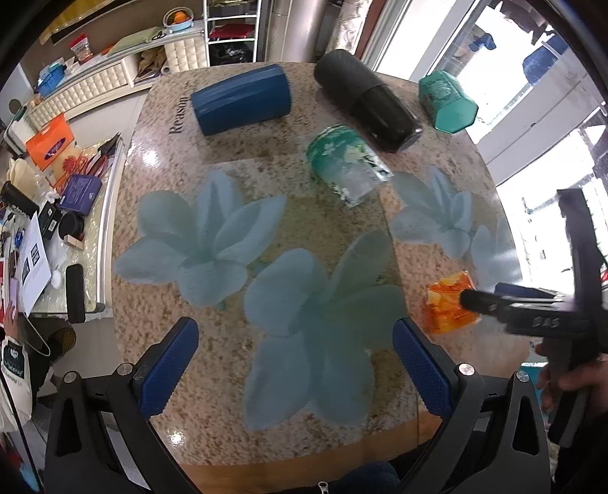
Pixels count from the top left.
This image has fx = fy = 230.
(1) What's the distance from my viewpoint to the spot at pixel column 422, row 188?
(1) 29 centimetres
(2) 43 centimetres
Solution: (1)
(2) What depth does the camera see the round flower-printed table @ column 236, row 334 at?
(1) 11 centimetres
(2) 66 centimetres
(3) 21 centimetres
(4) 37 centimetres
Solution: (3)
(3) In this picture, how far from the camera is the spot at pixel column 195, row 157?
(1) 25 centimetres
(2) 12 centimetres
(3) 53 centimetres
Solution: (1)
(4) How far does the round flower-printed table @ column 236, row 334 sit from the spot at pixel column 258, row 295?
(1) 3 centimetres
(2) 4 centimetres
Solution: (2)
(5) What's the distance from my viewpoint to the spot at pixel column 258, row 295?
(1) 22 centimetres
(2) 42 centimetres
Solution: (1)
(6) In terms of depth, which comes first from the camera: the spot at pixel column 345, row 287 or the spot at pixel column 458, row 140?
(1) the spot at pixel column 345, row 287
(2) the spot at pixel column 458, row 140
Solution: (1)
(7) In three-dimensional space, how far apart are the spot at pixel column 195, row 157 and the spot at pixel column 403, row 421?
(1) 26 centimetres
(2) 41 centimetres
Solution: (2)
